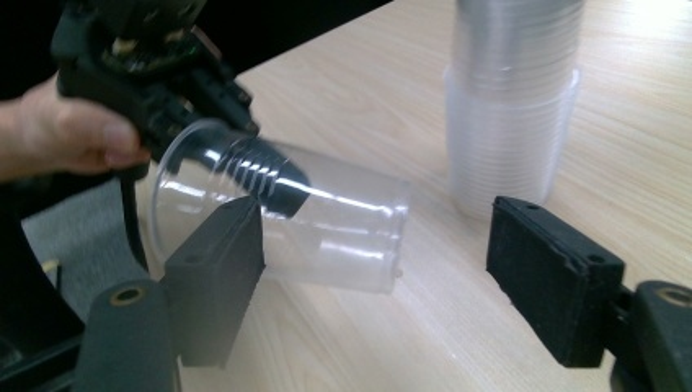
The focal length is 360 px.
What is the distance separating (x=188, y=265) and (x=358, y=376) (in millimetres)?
159

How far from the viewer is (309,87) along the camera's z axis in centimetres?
44.2

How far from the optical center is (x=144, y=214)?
1.104 feet

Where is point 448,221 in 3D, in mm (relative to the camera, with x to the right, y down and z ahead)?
(74, 17, 252)

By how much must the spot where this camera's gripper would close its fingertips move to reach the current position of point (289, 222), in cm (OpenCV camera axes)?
(-3.1, 0.2, 3.1)

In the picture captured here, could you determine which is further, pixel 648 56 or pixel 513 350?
pixel 648 56

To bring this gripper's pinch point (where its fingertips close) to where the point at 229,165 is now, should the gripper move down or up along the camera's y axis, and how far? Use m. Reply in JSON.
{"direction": "up", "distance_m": 0.021}

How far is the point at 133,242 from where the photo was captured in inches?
13.20

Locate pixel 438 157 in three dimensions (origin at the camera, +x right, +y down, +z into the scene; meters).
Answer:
(0.079, -0.033, 0.299)

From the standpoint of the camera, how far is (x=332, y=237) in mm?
143

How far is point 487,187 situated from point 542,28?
9.4cm

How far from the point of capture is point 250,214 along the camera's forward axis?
0.087 m

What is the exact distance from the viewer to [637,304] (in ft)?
0.205

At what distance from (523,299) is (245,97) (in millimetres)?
166

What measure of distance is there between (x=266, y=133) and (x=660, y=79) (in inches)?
14.56

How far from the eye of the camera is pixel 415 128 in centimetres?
33.5

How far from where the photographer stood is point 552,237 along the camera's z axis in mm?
78

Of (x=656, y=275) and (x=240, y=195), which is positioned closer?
(x=240, y=195)

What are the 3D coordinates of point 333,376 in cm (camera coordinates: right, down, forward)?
(-0.6, 10.0, 19.7)

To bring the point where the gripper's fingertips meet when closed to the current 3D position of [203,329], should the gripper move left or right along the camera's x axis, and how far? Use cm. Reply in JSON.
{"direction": "left", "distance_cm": 3.6}

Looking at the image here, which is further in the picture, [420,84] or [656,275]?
[420,84]

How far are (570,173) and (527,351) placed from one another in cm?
14.0

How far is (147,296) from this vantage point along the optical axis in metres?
0.063

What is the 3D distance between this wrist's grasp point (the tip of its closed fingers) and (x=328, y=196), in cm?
3.7

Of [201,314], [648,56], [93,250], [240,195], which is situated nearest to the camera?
[201,314]

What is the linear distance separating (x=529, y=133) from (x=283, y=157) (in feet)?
0.432

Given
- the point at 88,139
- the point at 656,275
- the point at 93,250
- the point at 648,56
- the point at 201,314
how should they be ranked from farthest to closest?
the point at 93,250 → the point at 648,56 → the point at 656,275 → the point at 88,139 → the point at 201,314
